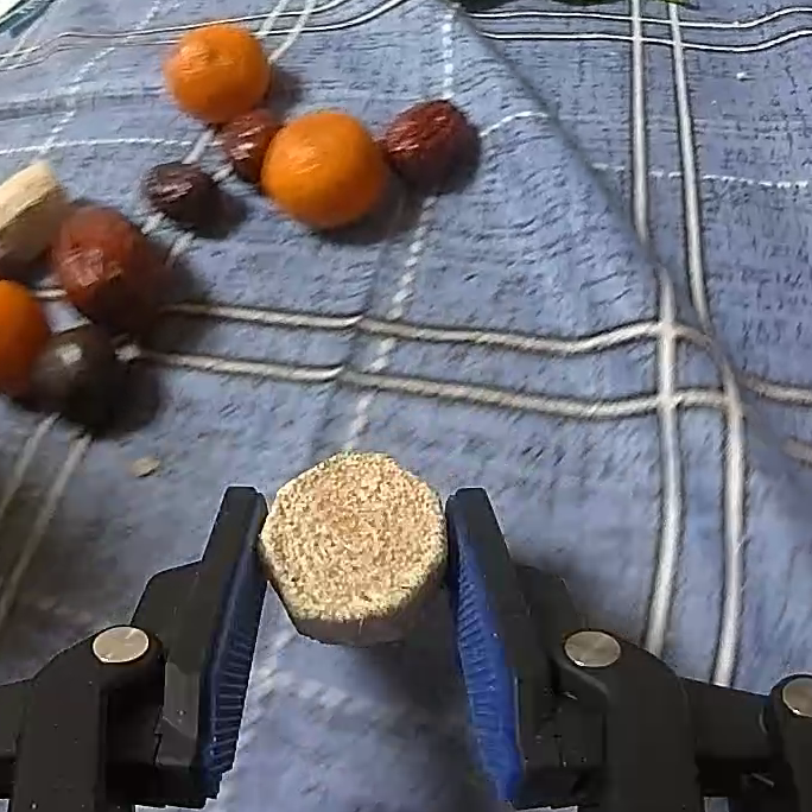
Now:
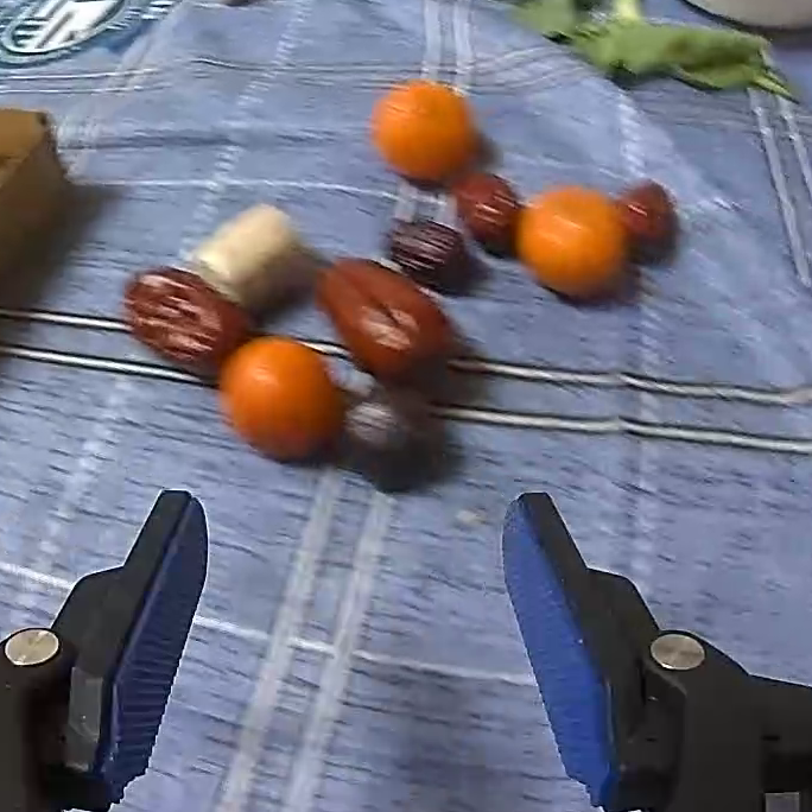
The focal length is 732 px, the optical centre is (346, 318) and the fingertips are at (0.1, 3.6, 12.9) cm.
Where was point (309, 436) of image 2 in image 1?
[11, 377]
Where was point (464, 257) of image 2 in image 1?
[221, 196]
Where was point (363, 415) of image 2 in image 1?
[55, 357]
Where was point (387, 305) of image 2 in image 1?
[85, 246]
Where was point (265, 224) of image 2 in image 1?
[30, 179]
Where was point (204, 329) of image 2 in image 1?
out of view
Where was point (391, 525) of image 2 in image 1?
[76, 469]
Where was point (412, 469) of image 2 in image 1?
[112, 414]
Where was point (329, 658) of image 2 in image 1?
[0, 595]
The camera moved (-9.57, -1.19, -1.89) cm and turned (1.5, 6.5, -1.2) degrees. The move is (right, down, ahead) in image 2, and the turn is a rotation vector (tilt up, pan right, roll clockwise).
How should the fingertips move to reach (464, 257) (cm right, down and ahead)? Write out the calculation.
Same point in image 1: (221, 196)
Lens distortion: small
Without the rotation = (221, 196) rotated by (-1.5, -6.5, 1.2) degrees = (137, 209)
Shift in x = 137 - 464 = -327 px
Pixels from centre = 137 - 346 = -209 px
Depth = (focal length × move right - pixels from centre × move ahead) / shift = (732 × (-9.57) - (-209) × (-1.89)) / (-327) = (-7005.24 - 395.01) / (-327) = -7400.25 / (-327) = 22.6 cm
Right of the camera = (x - centre x) × depth / focal length = (464 - 346) × 22.6 / 732 = 3.6 cm
Down from the camera = (y - centre y) × depth / focal length = (257 - 318) × 22.6 / 732 = -1.9 cm
Offset = (right, down, depth) - fingertips = (3.6, -1.9, 22.6) - (0.1, 3.6, 12.9) = (3.5, -5.5, 9.7) cm
If I closed now, would that point be between the fingertips? no
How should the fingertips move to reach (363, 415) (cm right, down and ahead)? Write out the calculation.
Same point in image 1: (55, 357)
Lens distortion: large, but it has little effect on this depth
Without the rotation = (55, 357) rotated by (-1.5, -6.5, 1.2) degrees = (-48, 372)
Shift in x = -48 - 363 = -411 px
Pixels from centre = -48 - 346 = -394 px
Depth = (focal length × move right - pixels from centre × move ahead) / shift = (732 × (-9.57) - (-394) × (-1.89)) / (-411) = (-7005.24 - 744.66) / (-411) = -7749.9 / (-411) = 18.9 cm
Right of the camera = (x - centre x) × depth / focal length = (363 - 346) × 18.9 / 732 = 0.4 cm
Down from the camera = (y - centre y) × depth / focal length = (415 - 318) × 18.9 / 732 = 2.5 cm
Offset = (right, down, depth) - fingertips = (0.4, 2.5, 18.9) - (0.1, 3.6, 12.9) = (0.3, -1.1, 6.0) cm
If I closed now, would that point be between the fingertips? no
